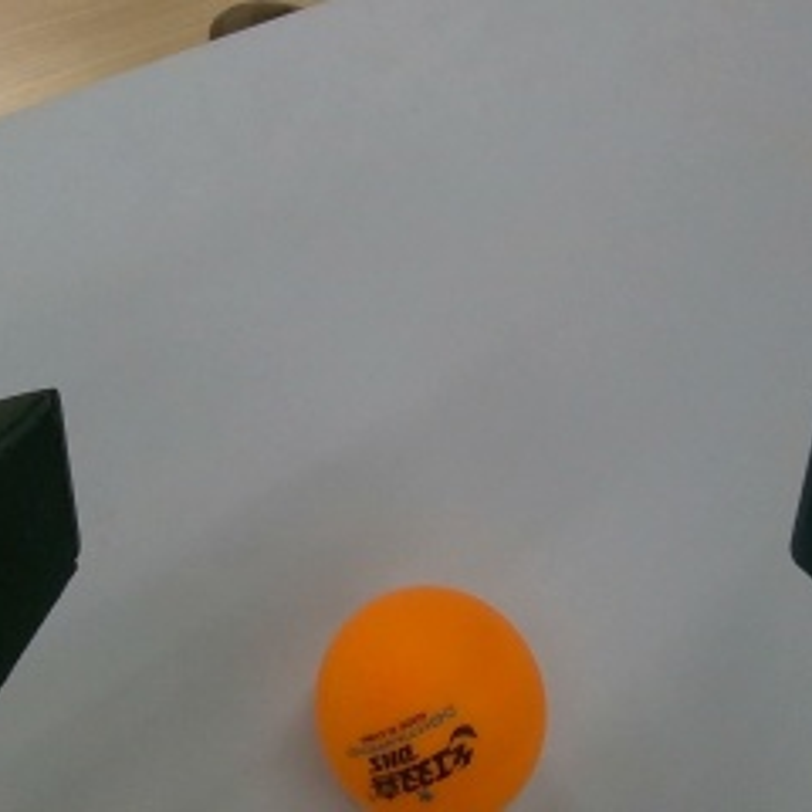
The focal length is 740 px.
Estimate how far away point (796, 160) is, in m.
0.254
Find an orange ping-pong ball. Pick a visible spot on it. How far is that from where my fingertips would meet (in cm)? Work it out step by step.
Where the fingertips would meet: at (421, 419), depth: about 11.2 cm
Orange ping-pong ball: at (431, 698), depth: about 11.2 cm
Ahead = object depth - fingertip depth = 11.2 - 11.2 = 0.0 cm
Right of the fingertips: about 0.2 cm
Down from the fingertips: about 4.3 cm
Total distance = sqrt(ahead^2 + right^2 + down^2) = sqrt(0.0^2 + 0.2^2 + 4.3^2) = 4.3 cm
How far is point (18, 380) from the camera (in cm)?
17.5
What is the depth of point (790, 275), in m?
0.225
